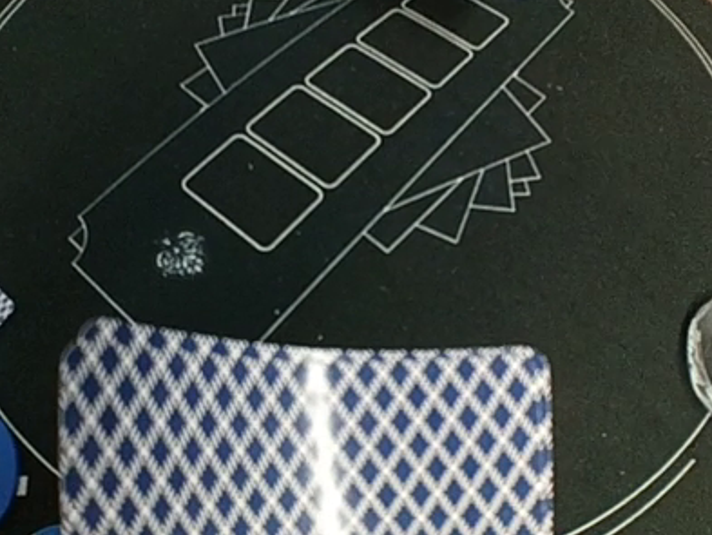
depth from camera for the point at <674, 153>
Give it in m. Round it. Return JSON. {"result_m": 0.25}
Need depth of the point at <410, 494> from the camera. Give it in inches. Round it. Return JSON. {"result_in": 3}
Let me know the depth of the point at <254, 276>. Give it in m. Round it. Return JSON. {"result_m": 0.21}
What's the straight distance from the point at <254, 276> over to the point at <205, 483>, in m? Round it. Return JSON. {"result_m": 0.15}
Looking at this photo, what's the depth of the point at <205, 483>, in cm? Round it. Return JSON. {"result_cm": 6}
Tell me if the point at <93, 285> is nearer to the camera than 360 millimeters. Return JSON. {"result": true}
